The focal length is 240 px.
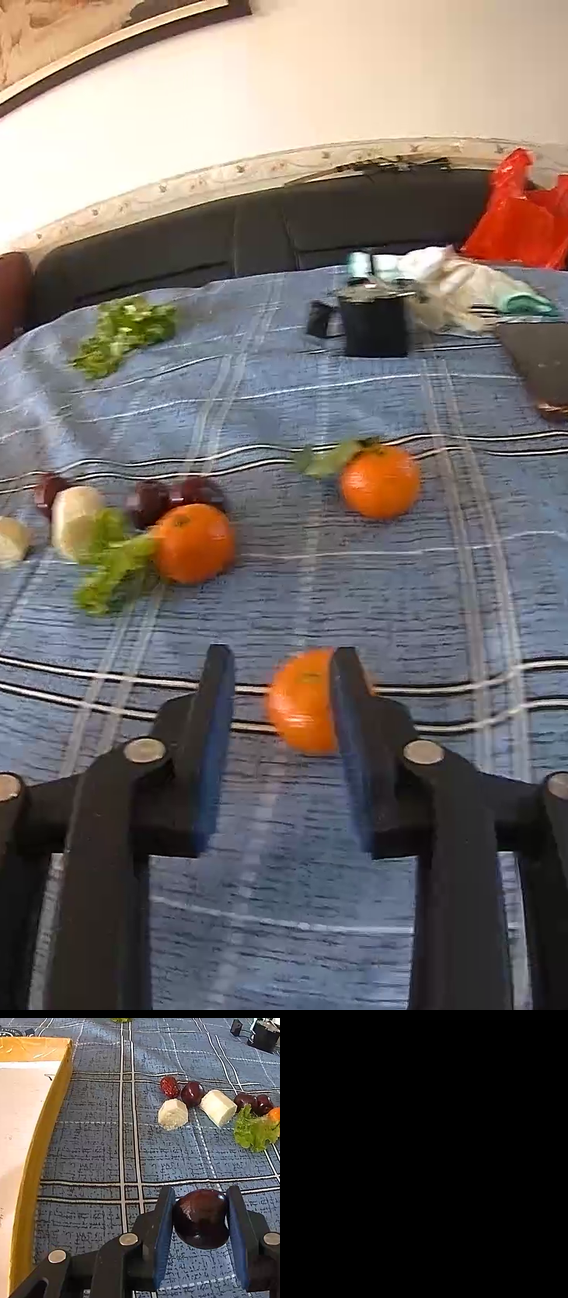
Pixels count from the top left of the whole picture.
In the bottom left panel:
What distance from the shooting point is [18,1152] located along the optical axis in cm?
20.8

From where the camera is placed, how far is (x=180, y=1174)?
214 mm

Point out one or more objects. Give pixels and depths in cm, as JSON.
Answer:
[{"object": "plum", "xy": [200, 1218], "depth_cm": 10.8}]

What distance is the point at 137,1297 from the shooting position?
14.8 centimetres

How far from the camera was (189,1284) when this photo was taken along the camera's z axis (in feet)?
0.51

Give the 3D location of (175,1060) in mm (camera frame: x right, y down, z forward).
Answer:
(48, -143, 327)

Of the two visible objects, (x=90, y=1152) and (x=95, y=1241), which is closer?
(x=95, y=1241)

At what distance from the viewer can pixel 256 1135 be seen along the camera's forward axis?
23.4 cm

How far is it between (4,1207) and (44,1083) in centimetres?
15.7

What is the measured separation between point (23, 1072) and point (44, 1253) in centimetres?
22.5

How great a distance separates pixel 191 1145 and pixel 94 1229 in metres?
0.13

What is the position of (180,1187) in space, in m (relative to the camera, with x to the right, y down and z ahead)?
(0.035, 0.026, 0.206)

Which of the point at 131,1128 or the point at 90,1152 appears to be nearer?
the point at 90,1152

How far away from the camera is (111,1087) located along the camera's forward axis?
277 millimetres

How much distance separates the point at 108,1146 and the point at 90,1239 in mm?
91

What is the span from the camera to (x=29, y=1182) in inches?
6.30

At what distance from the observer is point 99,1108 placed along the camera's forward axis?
25.4 cm

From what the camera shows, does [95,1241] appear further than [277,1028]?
No
